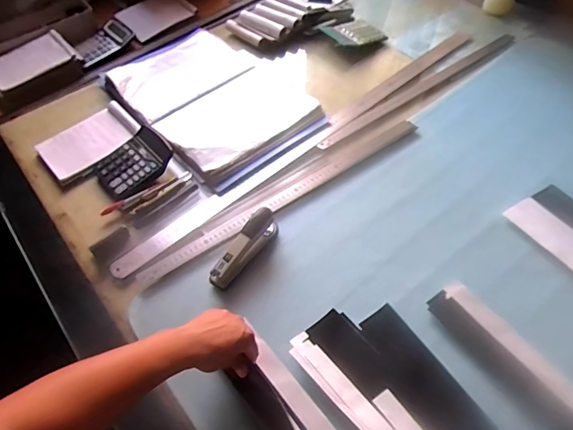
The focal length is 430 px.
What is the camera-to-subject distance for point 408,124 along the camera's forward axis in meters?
0.960

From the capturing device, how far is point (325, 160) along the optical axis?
0.892 m

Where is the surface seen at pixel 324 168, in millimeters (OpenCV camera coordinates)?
(75, -94, 881)

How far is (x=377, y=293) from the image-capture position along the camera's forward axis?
0.707 m

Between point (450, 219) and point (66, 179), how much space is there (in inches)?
30.40

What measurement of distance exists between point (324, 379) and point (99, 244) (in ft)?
1.513

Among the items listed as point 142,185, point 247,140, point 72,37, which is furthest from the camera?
point 72,37

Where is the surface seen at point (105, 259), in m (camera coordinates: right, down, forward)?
(-0.329, 0.082, 0.768)

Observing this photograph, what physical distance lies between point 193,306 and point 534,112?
0.852 metres

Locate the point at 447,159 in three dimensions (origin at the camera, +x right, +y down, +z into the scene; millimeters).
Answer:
(328, -113, 913)

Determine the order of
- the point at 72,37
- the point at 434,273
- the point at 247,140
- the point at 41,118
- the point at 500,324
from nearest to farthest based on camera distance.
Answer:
the point at 500,324, the point at 434,273, the point at 41,118, the point at 247,140, the point at 72,37

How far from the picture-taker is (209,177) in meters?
0.846

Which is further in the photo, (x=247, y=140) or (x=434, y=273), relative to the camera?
(x=247, y=140)

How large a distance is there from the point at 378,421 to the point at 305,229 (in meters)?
0.339

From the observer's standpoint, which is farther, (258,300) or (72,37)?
(72,37)

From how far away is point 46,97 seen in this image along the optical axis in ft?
3.668

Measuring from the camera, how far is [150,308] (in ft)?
2.336

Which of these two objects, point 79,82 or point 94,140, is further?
point 79,82

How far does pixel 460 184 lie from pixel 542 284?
9.48 inches

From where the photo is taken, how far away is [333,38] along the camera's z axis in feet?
3.777

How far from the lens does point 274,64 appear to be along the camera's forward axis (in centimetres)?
119.8

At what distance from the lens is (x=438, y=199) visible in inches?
33.40

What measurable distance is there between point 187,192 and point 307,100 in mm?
599
